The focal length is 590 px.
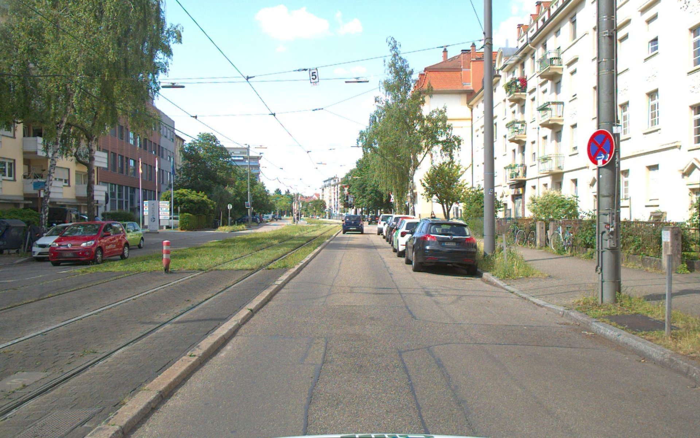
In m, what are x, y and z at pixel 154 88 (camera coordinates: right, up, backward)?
(-11.97, 7.18, -35.01)

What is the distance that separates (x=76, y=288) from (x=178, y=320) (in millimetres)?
5024

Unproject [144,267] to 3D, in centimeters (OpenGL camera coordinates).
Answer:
(-592, -140, -1653)

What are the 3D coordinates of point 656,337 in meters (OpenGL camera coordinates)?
(3.79, -1.46, -7.41)

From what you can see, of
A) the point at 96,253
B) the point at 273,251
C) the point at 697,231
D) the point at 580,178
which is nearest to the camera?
the point at 697,231

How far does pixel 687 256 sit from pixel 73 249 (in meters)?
18.6

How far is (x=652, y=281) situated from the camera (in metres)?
12.4

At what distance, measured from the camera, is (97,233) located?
20.8 meters

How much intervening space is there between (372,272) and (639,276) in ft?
21.1

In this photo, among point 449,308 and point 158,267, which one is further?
point 158,267

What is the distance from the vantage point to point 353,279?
45.4ft

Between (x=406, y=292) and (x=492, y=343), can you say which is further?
(x=406, y=292)

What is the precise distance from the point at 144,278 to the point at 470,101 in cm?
5864

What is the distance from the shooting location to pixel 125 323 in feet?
27.3

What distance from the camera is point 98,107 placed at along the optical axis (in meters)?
26.2

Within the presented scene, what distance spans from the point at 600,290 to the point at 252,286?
6.62 metres

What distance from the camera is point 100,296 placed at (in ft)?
35.8

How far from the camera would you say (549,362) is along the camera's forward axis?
257 inches

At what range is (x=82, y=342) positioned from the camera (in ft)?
23.2

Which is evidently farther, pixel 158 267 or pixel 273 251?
pixel 273 251

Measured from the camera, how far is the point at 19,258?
77.6 ft

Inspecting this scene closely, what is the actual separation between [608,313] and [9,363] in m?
8.01

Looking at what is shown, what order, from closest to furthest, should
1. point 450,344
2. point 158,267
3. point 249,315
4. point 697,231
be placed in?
point 450,344
point 249,315
point 697,231
point 158,267
